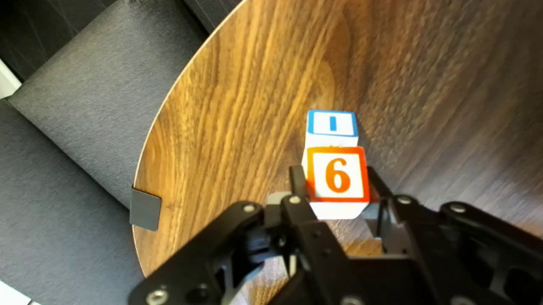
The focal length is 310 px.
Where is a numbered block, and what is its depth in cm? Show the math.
Location: (338, 183)
Opposite edges: (338, 147), (338, 218)
Size in pixels = 218 - 147 = 71 px
True size ≈ 3.7 cm
Depth = focal length * true size / size in pixels = 310 * 3.7 / 71 = 16.2 cm
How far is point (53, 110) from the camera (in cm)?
106.4
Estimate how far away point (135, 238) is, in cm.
31.6
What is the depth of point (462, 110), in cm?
18.4
